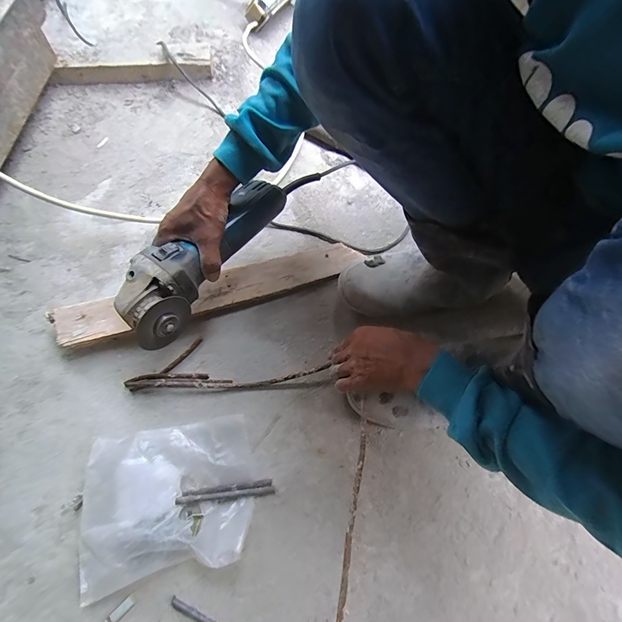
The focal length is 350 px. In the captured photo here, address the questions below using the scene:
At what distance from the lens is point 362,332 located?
42.4 centimetres

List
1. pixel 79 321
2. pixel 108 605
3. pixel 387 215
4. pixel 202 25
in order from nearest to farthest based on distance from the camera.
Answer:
pixel 108 605
pixel 79 321
pixel 387 215
pixel 202 25

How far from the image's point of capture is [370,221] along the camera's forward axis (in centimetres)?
62.0

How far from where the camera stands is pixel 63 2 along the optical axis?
2.630ft

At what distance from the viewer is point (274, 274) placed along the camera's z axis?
0.551 metres

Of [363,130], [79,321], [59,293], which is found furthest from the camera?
[59,293]

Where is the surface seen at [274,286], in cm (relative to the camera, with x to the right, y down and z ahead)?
(-5.7, -3.9, 54.4)

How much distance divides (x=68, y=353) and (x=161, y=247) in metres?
0.227

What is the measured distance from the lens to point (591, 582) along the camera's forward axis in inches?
16.59

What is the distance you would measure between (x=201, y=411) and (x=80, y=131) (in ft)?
1.918

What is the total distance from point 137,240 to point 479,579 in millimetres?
681

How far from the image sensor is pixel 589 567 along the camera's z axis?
42.6 centimetres

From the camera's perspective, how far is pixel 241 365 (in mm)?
506

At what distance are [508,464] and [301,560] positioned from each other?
279mm

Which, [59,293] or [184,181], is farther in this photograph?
[184,181]

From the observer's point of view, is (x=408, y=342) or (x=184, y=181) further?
(x=184, y=181)

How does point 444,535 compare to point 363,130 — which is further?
point 444,535

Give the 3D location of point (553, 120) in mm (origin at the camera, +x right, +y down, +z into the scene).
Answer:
(153, -120, 219)

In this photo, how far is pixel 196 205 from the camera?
0.398 metres

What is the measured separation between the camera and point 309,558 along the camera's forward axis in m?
0.424

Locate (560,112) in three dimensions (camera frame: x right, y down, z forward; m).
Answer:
(0.153, -0.122, 0.214)

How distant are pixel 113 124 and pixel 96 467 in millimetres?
619

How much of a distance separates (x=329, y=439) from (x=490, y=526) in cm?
23.0
